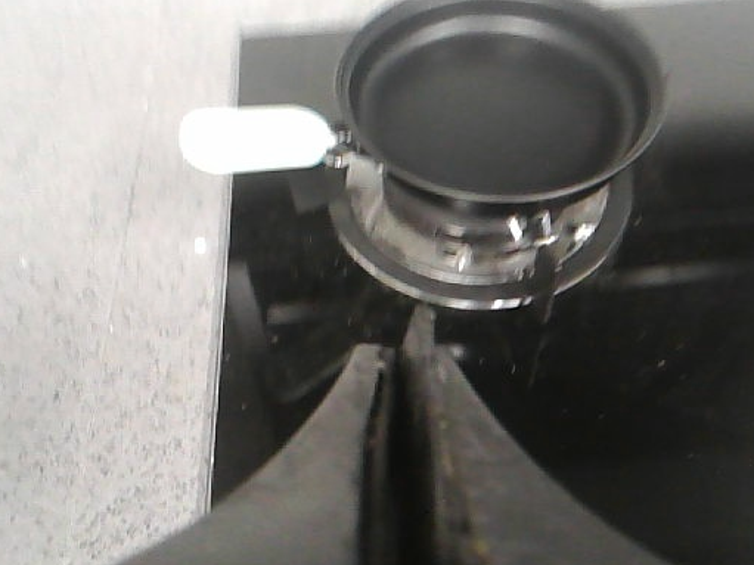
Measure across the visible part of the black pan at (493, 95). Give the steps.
Physical size ~ 16.5 cm
Opposite edges: (338, 93), (663, 93)
Size in pixels = 663 - 338 = 325 px
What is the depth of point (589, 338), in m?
0.377
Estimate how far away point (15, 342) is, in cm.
38.4
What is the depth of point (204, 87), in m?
0.517
